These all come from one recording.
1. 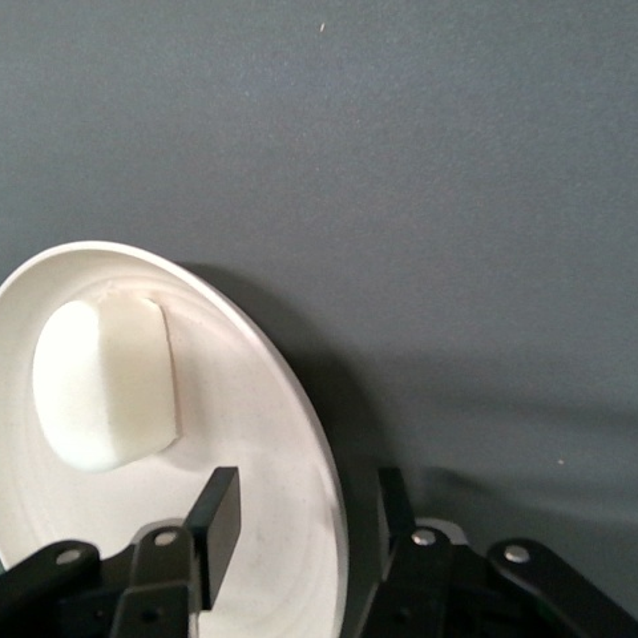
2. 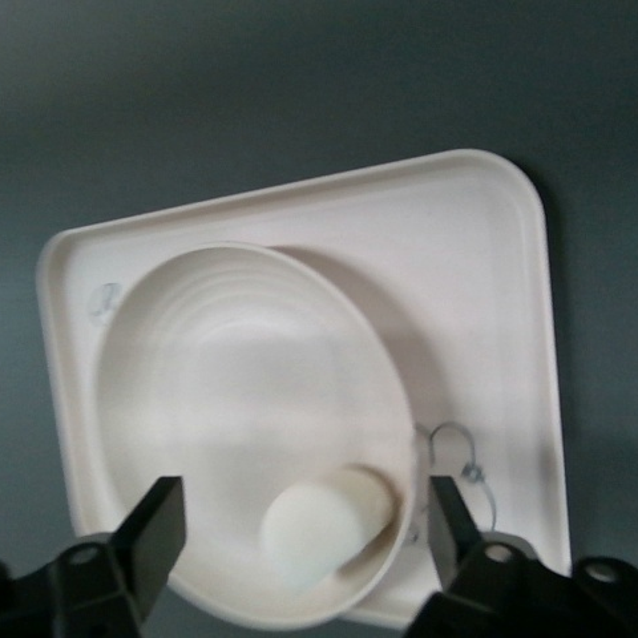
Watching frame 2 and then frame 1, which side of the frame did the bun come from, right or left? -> right
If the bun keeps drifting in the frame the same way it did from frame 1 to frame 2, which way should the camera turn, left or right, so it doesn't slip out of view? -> right
